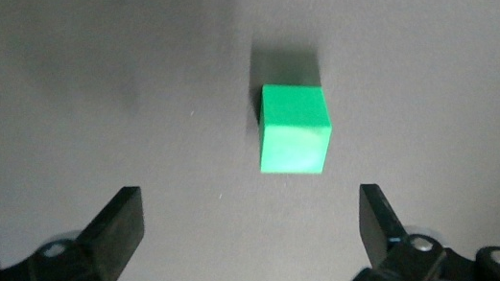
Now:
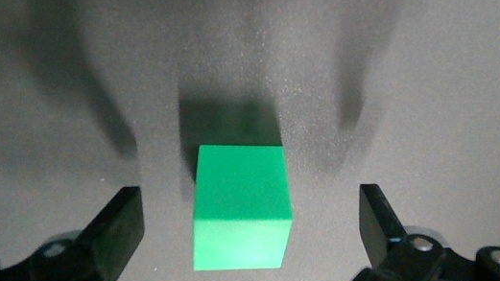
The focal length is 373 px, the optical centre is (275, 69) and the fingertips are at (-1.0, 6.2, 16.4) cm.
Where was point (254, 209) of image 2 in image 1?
[305, 121]
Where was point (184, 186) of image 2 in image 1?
[249, 121]
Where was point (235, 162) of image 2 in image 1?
[289, 96]
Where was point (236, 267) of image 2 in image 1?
[291, 170]
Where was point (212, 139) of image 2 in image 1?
[272, 80]
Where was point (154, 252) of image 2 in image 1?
[221, 180]
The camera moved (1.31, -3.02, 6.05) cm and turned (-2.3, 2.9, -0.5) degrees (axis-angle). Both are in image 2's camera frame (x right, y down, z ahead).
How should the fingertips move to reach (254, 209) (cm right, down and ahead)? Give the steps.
In image 1: (305, 121)
Lens distortion: small
Without the rotation = (305, 121) rotated by (2.3, -2.9, 0.5) degrees = (286, 106)
Shift in y = 106 - 209 = -103 px
Pixels from centre = 106 - 69 = 37 px
Depth = (focal length × move down - pixels from centre × move ahead) / shift = (373 × (-3.02) - 37 × 6.05) / (-103) = (-1126.46 - 223.85) / (-103) = -1350.31 / (-103) = 13.1 cm
Right of the camera = (x - centre x) × depth / focal length = (254 - 275) × 13.1 / 373 = -0.7 cm
Down from the camera = (y - centre y) × depth / focal length = (209 - 69) × 13.1 / 373 = 4.9 cm
From the fingertips = (right, down, depth) - fingertips = (-0.7, 4.9, 13.1) - (-1.0, 6.2, 16.4) = (0.3, -1.3, -3.3) cm
Between the fingers? maybe
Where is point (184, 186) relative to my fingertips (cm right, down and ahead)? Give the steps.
In image 1: (249, 121)
Lens distortion: small
Without the rotation = (249, 121) rotated by (2.3, -2.9, 0.5) degrees = (230, 106)
Shift in y = 106 - 186 = -80 px
Pixels from centre = 106 - 69 = 37 px
Depth = (focal length × move down - pixels from centre × move ahead) / shift = (373 × (-3.02) - 37 × 6.05) / (-80) = (-1126.46 - 223.85) / (-80) = -1350.31 / (-80) = 16.9 cm
Right of the camera = (x - centre x) × depth / focal length = (184 - 275) × 16.9 / 373 = -4.1 cm
Down from the camera = (y - centre y) × depth / focal length = (186 - 69) × 16.9 / 373 = 5.3 cm
From the fingertips = (right, down, depth) - fingertips = (-4.1, 5.3, 16.9) - (-1.0, 6.2, 16.4) = (-3.1, -0.9, 0.5) cm
Between the fingers? maybe
